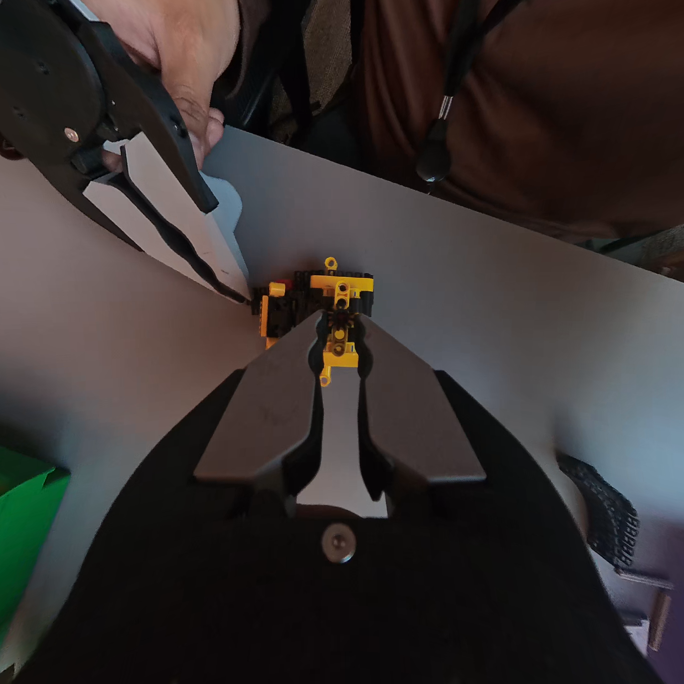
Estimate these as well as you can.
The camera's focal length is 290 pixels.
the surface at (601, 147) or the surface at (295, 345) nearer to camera the surface at (295, 345)
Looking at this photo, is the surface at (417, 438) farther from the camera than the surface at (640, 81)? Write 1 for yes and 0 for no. 0
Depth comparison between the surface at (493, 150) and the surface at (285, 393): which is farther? the surface at (493, 150)
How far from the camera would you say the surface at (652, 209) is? 9.1 inches
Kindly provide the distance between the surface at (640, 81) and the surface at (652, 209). 4.1 inches
